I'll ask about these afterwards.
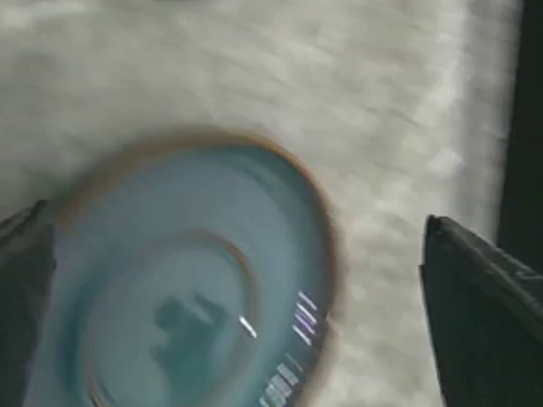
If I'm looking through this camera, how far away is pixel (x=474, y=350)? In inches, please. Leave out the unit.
4.5
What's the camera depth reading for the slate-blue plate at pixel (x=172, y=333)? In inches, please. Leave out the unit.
9.8
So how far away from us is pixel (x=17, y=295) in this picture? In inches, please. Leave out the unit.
5.1
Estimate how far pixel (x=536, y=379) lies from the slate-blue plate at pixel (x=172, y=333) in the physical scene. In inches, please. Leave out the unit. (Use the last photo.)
6.9
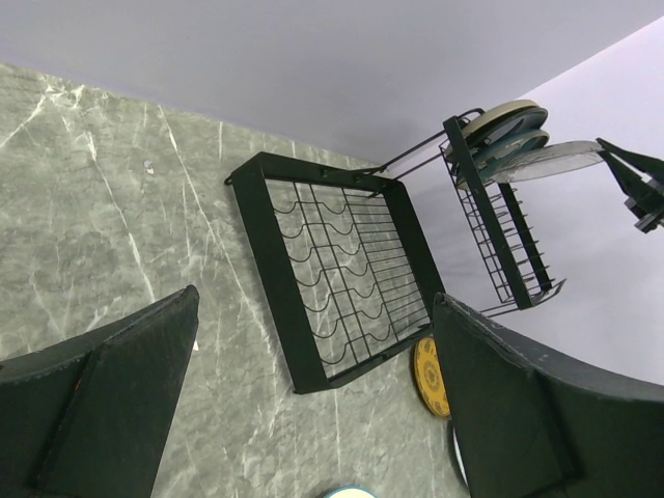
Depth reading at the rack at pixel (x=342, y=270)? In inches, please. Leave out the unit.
24.4
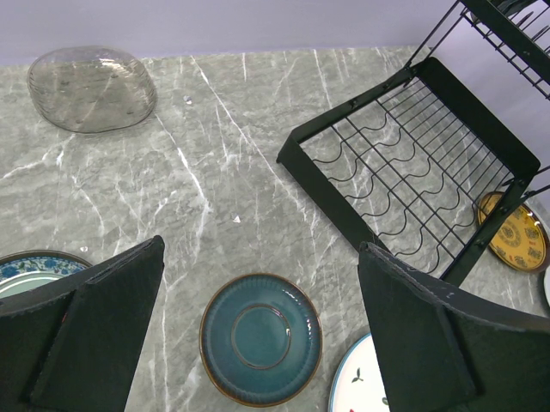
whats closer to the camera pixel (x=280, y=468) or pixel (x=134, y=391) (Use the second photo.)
pixel (x=134, y=391)
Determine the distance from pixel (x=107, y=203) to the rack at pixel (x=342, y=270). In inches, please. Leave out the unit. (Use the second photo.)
13.3
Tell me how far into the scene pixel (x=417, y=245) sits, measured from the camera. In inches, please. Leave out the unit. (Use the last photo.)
20.1
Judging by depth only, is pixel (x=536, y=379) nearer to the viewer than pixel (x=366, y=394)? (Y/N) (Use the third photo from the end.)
Y.
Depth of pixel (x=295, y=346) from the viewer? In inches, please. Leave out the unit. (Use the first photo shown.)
11.4
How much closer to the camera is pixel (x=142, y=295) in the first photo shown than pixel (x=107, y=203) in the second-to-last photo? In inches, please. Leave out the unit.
6.0
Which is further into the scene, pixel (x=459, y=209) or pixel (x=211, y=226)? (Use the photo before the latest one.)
pixel (x=459, y=209)
